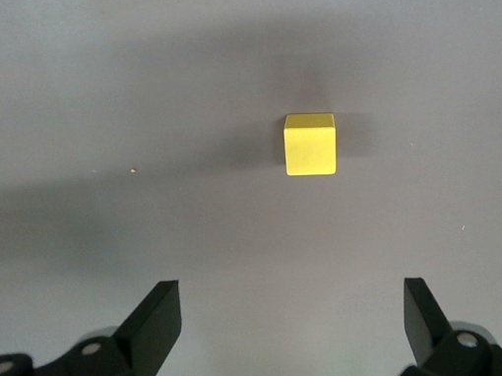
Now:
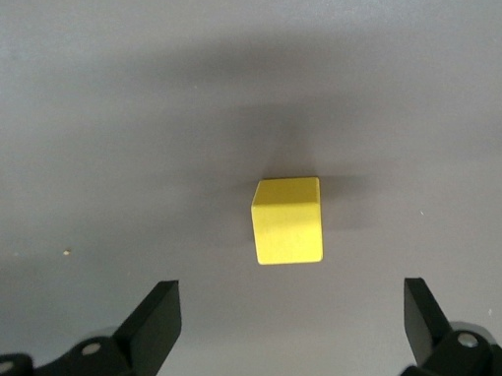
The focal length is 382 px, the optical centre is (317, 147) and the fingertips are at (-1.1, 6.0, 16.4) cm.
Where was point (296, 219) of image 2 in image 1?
[317, 139]
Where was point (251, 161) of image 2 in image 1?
[281, 99]
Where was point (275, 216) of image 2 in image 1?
[301, 136]
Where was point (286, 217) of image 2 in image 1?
[309, 138]
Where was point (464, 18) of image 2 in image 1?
out of view
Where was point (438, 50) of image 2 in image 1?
[429, 15]
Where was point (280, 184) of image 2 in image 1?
[303, 117]
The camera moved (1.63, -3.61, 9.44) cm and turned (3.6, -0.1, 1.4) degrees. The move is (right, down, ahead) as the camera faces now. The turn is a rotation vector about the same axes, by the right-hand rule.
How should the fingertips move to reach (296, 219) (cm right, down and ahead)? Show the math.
In image 1: (317, 139)
Lens distortion: small
Without the rotation = (317, 139) rotated by (-3.6, 0.1, -1.4) degrees = (318, 163)
Parallax in y = 163 − 219 = -56 px
Pixels from centre = 163 − 147 = 16 px
Depth = (focal length × move down − pixels from centre × move ahead) ÷ parallax = (382 × (-3.61) − 16 × 9.44) ÷ (-56) = (-1379.02 − 151.04) ÷ (-56) = -1530.06 ÷ (-56) = 27.3 cm
Right of the camera = (x − centre x) × depth ÷ focal length = (296 − 317) × 27.3 ÷ 382 = -1.5 cm
Down from the camera = (y − centre y) × depth ÷ focal length = (219 − 147) × 27.3 ÷ 382 = 5.1 cm
From the fingertips = (right, down, depth) − fingertips = (-1.5, 5.1, 27.3) − (-1.1, 6.0, 16.4) = (-0.4, -0.9, 10.9) cm
Between the fingers? no
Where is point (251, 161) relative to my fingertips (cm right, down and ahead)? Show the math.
In image 1: (281, 99)
Lens distortion: small
Without the rotation = (281, 99) rotated by (-3.6, 0.1, -1.4) degrees = (281, 124)
Parallax in y = 124 − 161 = -37 px
Pixels from centre = 124 − 147 = -23 px
Depth = (focal length × move down − pixels from centre × move ahead) ÷ parallax = (382 × (-3.61) − (-23) × 9.44) ÷ (-37) = (-1379.02 − (-217.12)) ÷ (-37) = -1161.9 ÷ (-37) = 31.4 cm
Right of the camera = (x − centre x) × depth ÷ focal length = (251 − 317) × 31.4 ÷ 382 = -5.4 cm
Down from the camera = (y − centre y) × depth ÷ focal length = (161 − 147) × 31.4 ÷ 382 = 1.2 cm
From the fingertips = (right, down, depth) − fingertips = (-5.4, 1.2, 31.4) − (-1.1, 6.0, 16.4) = (-4.3, -4.8, 15.0) cm
Between the fingers? no
